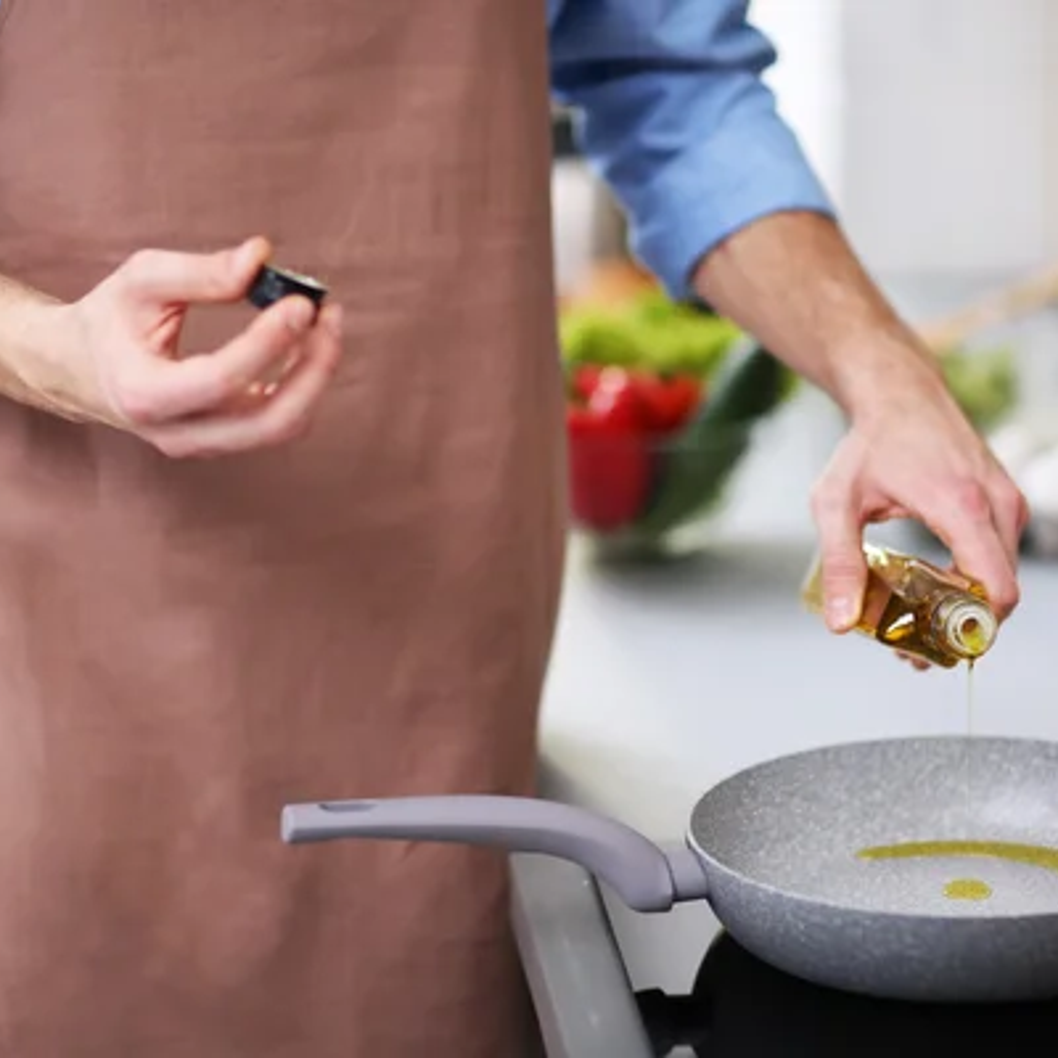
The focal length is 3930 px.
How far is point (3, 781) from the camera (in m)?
1.97
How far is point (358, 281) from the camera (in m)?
1.97
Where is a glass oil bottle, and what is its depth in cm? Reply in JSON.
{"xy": [916, 609], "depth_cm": 186.7}
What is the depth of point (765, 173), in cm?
206.2
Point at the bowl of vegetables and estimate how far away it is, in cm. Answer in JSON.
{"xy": [659, 421], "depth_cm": 285.7}
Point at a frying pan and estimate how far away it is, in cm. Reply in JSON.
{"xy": [887, 903], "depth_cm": 178.9}
